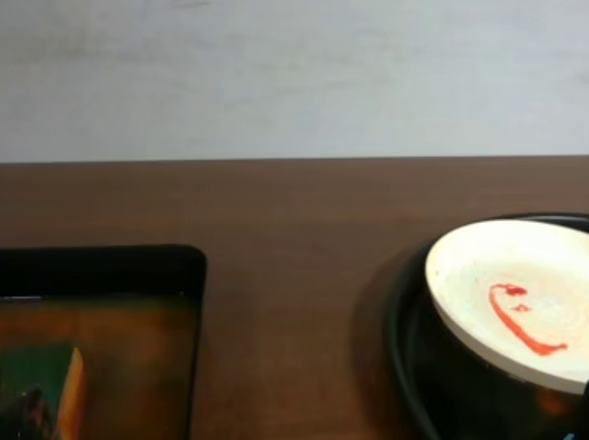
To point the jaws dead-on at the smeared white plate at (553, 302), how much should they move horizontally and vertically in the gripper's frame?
Right by 17.5 cm, down by 15.5 cm
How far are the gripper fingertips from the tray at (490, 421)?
24.5 cm
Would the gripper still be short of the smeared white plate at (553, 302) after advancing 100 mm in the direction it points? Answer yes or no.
Yes
